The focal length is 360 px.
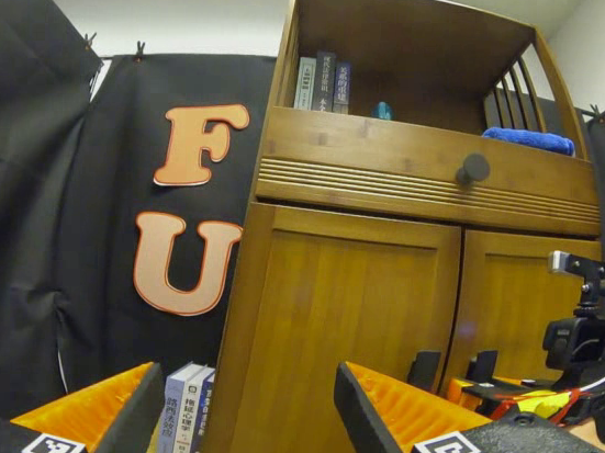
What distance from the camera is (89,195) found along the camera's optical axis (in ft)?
2.80

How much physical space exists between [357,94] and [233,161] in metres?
0.40

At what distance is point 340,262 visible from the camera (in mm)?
395

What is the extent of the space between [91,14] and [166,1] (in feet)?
1.90

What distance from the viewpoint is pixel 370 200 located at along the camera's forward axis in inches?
16.08

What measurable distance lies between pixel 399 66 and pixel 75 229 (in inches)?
40.30

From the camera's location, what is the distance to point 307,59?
68.7cm

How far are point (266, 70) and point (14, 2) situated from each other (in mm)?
811

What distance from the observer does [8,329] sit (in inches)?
24.19

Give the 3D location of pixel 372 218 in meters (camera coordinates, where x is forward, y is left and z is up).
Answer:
(0.404, -0.082, 0.009)

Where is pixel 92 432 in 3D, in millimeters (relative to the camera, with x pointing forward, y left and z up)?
(77, 61, -76)

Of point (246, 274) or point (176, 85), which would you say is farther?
point (176, 85)

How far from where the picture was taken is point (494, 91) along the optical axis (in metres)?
0.84

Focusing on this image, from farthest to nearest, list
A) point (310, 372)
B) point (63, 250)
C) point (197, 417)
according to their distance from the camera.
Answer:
point (63, 250)
point (197, 417)
point (310, 372)

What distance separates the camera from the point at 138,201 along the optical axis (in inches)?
36.11

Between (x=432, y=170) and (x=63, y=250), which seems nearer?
(x=432, y=170)

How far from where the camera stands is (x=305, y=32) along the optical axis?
74.8 cm

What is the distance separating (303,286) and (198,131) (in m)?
0.75

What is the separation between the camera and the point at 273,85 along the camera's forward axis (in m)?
0.48

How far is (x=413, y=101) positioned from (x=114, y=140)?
0.89 metres

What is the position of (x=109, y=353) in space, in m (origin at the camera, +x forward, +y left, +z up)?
(0.845, 0.537, -0.436)

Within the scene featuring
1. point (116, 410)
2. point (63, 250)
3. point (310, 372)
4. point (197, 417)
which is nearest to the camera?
point (116, 410)

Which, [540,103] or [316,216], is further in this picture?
[540,103]
